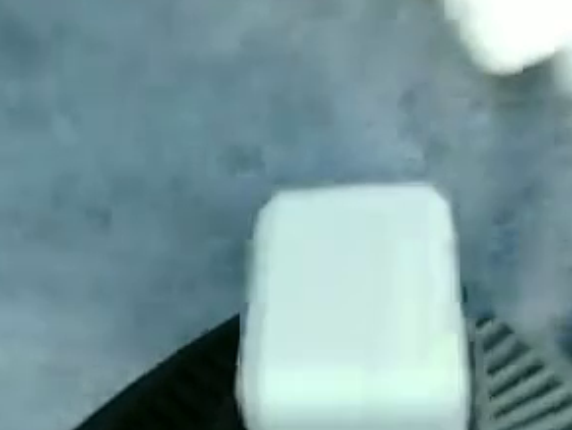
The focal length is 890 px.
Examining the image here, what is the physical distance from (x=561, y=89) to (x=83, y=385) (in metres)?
0.086

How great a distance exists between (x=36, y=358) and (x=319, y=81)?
64 mm

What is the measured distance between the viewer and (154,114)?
122 millimetres

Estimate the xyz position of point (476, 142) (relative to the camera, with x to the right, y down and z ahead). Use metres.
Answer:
(0.026, -0.010, 0.121)

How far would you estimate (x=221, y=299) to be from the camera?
0.135 m

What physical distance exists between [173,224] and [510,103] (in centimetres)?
5.0

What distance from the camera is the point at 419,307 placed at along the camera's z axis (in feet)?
0.336

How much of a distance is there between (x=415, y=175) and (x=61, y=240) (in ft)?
0.172

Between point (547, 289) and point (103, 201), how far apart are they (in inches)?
2.62

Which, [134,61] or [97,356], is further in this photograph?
[97,356]

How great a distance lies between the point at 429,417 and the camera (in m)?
0.098

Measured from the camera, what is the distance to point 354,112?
120mm

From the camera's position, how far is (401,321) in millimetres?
102

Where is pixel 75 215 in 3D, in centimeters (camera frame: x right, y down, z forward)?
(-3.0, 0.0, 13.0)

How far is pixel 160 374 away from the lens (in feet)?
0.377

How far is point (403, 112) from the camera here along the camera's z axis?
11.9 centimetres

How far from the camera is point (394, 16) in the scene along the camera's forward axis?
113 millimetres

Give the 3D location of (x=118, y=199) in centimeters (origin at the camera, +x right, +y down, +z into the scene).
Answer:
(-2.4, -0.2, 12.8)
